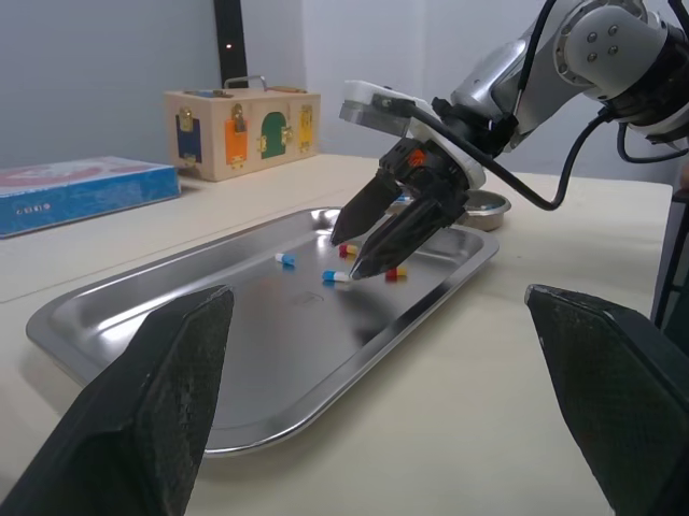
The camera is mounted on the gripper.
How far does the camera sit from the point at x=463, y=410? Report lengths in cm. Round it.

Roughly 20 centimeters.

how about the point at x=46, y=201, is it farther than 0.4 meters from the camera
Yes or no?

Yes.

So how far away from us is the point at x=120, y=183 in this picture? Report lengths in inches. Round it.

Roughly 22 inches.

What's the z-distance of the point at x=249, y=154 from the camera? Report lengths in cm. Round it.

Roughly 74 centimeters.

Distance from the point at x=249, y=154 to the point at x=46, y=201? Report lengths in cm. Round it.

Roughly 33 centimeters.

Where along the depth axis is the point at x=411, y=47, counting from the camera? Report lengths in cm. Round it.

Roughly 93 centimeters.

